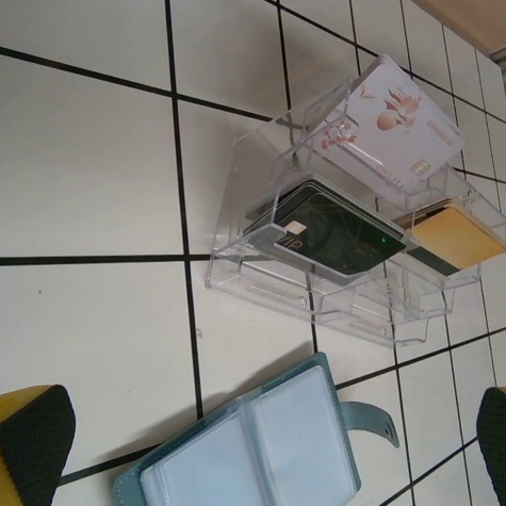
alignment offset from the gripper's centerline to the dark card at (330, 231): right: 3.3 centimeters / down: 2.4 centimeters
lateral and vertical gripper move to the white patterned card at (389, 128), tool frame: right: 6.2 centimeters / up: 3.2 centimeters
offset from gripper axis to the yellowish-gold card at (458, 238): right: 12.8 centimeters / down: 4.7 centimeters
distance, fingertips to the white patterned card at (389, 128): 17.9 centimeters
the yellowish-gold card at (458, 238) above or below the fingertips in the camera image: above
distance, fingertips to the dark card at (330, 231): 15.8 centimeters
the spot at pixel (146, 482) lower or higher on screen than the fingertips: lower
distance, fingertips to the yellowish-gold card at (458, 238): 23.9 centimeters
